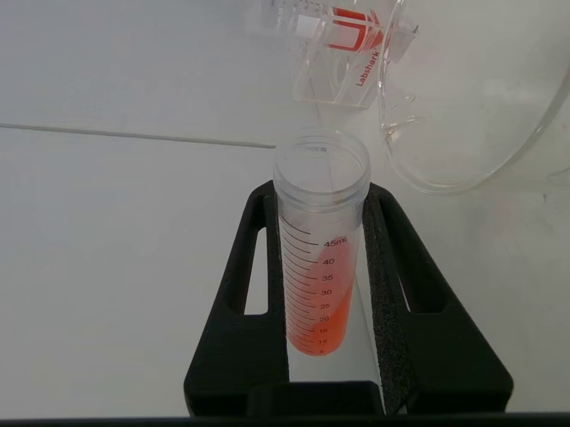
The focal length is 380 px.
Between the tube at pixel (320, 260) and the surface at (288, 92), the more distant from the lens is the surface at (288, 92).
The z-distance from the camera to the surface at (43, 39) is 405 millimeters.
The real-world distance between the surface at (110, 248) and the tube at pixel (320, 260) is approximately 254 millimeters.
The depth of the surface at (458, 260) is 263 millimeters.
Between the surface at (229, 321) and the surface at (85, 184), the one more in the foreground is the surface at (229, 321).
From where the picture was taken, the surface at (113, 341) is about 294 millimeters away.
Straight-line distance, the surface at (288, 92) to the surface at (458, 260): 298 millimeters.
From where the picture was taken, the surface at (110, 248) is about 327 millimeters away.
